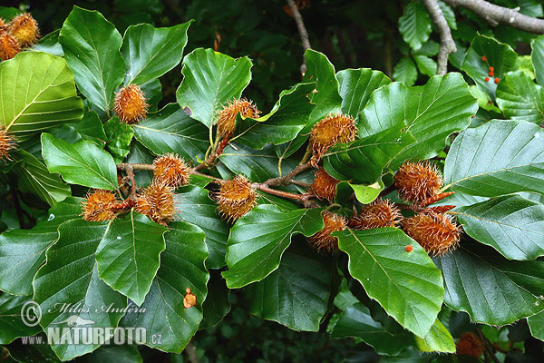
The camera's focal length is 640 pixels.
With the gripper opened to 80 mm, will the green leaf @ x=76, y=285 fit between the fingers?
Yes.
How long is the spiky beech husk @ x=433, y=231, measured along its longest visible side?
It's about 27 mm long.
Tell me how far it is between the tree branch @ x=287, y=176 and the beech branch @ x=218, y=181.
That's roughly 34 mm.
